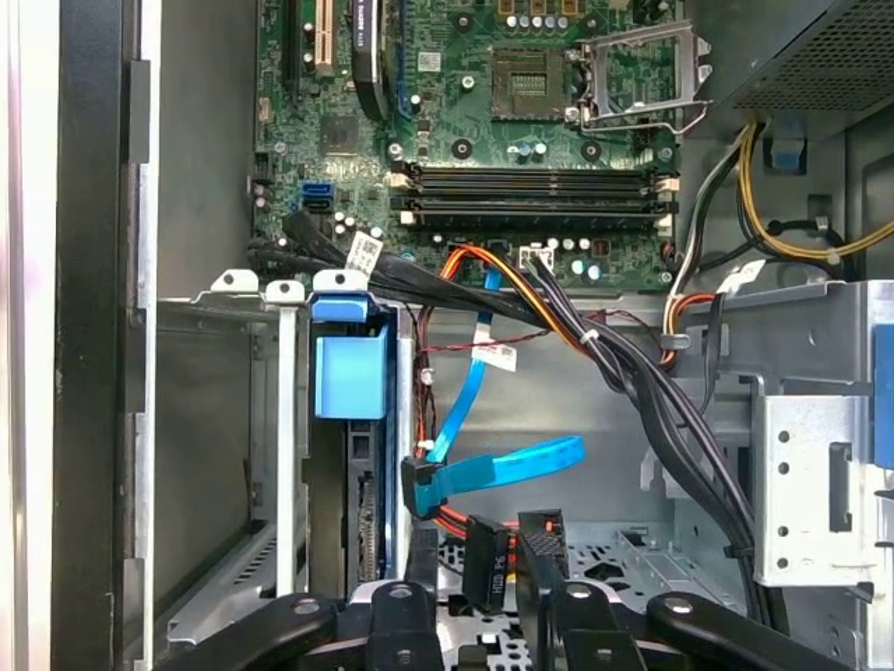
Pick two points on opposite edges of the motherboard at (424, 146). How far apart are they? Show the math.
Physical size ≈ 24.3 cm
Opposite edges: (256, 146), (676, 146)
Size in pixels = 676 - 256 = 420 px
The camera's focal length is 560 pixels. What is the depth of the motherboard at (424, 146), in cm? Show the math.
Depth = focal length · physical size / size in pixels = 560 · 24.3 / 420 = 32.4 cm
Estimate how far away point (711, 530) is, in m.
0.282
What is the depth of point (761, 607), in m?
0.194
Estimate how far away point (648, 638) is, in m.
0.109
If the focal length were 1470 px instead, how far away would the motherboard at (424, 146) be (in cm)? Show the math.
Depth = focal length · physical size / size in pixels = 1470 · 24.3 / 420 = 85.0 cm
